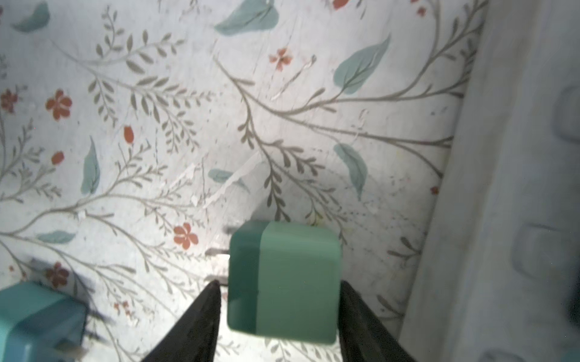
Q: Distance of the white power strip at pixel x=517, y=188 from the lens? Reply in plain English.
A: Approximately 6.6 cm.
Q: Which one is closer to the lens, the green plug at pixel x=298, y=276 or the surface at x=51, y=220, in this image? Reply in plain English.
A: The green plug at pixel x=298, y=276 is closer to the camera.
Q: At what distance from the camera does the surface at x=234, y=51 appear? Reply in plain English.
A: Looks like 10.6 cm.
